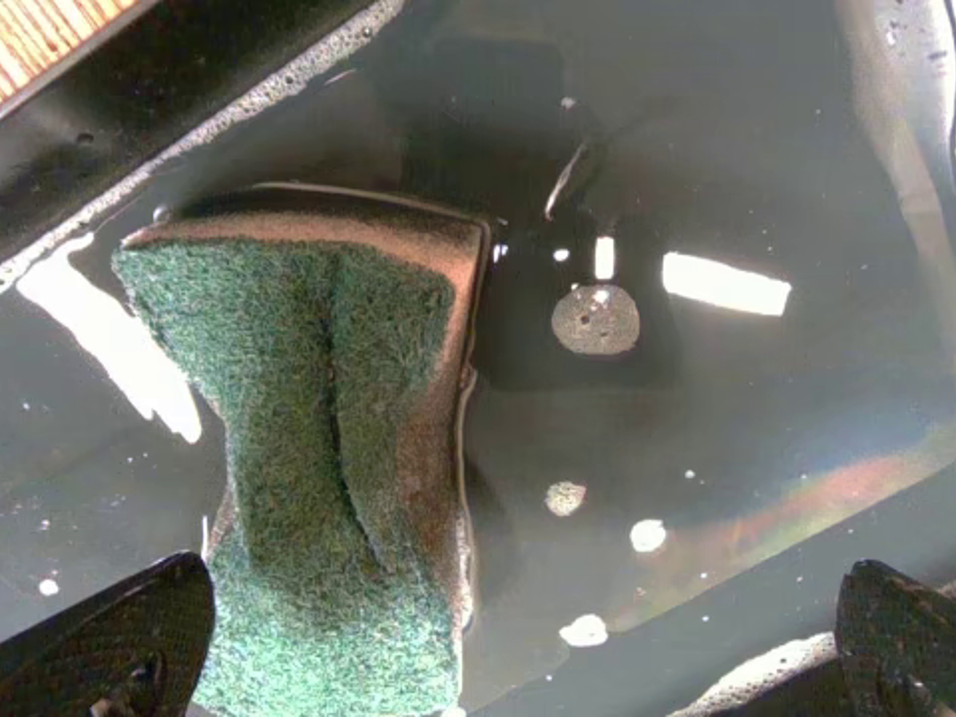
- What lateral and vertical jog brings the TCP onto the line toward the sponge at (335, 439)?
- Left: 0.029 metres, then up: 0.016 metres.
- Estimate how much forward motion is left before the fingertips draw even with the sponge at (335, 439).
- ~0.016 metres.
